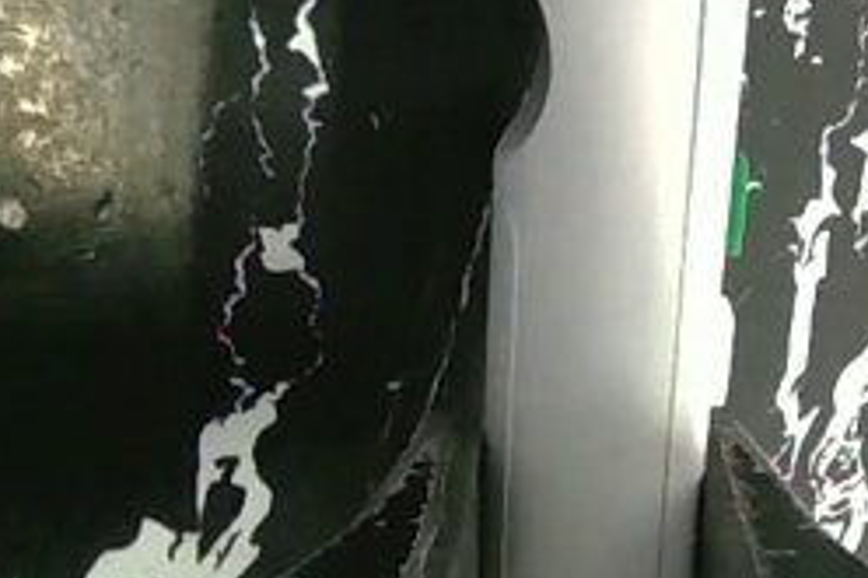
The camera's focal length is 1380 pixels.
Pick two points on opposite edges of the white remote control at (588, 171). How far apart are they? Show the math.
Physical size: about 2.1 cm
Endpoints: (495, 165), (729, 181)
Apparent size = sqrt((729 - 495)^2 + (181 - 165)^2) = 235 px
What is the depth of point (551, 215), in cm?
11.8
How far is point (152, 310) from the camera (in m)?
0.126
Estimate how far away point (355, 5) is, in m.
0.134
